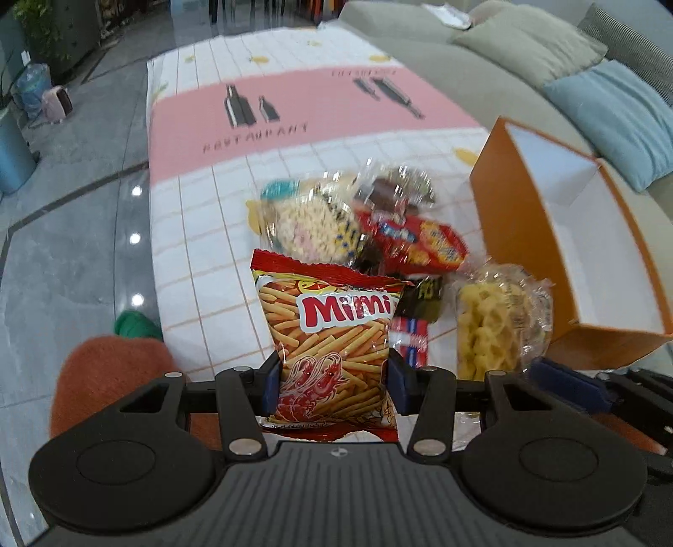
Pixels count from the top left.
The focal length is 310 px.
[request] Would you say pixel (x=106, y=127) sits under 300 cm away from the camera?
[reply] Yes
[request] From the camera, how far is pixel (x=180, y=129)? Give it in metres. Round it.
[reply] From where the picture was taken, pixel (x=180, y=129) is about 0.42 m away.
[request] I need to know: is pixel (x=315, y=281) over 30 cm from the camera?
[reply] No
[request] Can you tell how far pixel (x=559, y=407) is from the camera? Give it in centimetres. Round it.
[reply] Seen from the camera, pixel (x=559, y=407) lies at a depth of 7 cm.
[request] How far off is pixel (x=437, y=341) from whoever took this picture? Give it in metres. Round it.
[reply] Measured from the camera, pixel (x=437, y=341) is 0.29 m away.
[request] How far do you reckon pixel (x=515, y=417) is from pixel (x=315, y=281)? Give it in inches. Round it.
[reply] distance from pixel (x=515, y=417) to pixel (x=315, y=281) is roughly 4 in
